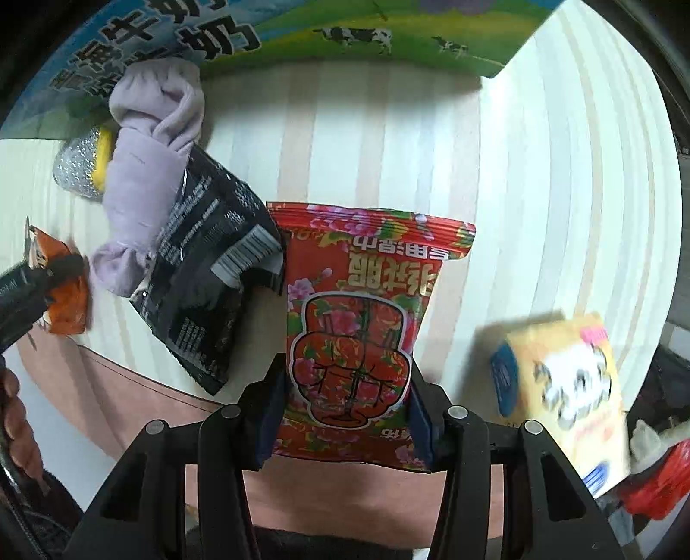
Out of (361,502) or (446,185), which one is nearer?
(446,185)

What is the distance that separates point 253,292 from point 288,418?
0.066 metres

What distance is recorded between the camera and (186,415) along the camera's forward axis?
157 millimetres

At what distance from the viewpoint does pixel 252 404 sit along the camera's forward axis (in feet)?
0.244

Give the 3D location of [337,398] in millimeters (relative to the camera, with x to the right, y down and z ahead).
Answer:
(-3, 37, 88)

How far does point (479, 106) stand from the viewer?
0.295ft

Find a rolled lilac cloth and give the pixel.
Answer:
(142, 190)

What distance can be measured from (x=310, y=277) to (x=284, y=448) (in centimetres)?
7.1

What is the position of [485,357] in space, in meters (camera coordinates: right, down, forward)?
(0.074, 0.035, 0.123)

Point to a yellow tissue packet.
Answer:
[565, 397]

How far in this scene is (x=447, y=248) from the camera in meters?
0.072

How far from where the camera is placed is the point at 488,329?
11.8 cm

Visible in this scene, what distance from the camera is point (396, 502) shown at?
163mm

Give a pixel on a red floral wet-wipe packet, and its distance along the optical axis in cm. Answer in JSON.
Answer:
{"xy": [359, 328], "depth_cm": 8.2}

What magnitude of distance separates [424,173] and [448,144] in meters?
0.018

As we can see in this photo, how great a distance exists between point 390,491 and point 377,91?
25.4 centimetres

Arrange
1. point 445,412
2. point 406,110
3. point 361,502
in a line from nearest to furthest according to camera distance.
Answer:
point 445,412
point 406,110
point 361,502

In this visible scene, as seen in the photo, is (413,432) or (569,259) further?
(569,259)

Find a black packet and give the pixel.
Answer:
(208,276)

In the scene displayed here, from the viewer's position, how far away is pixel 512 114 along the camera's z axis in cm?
8.8

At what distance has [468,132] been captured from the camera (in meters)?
0.094
